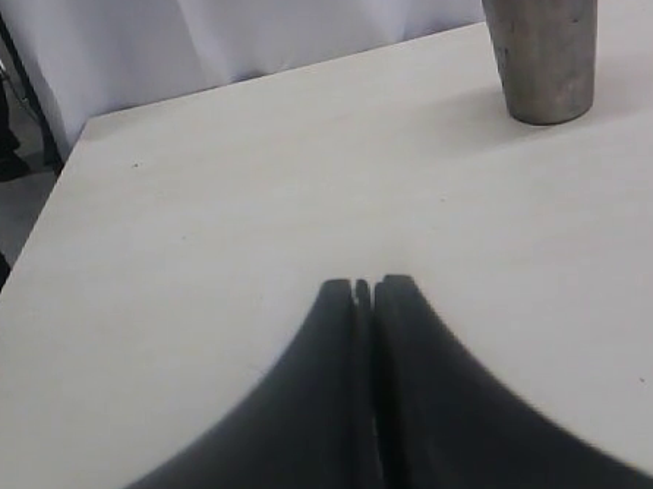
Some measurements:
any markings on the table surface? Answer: Yes, a few small dark specks are scattered on it.
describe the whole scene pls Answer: A dark gripper points out over a mostly empty off-white table. A grey metal container stands toward the back right, cut off by the top of the frame. Behind the table there's a pale hanging sheet or curtain, with some dark items at the left edge.
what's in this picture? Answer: A pale tabletop with a grey metal container near the far edge and dark gripper fingers in the foreground.
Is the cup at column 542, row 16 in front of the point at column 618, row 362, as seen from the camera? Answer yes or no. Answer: No
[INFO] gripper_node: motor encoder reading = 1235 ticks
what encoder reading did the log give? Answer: 1235 ticks
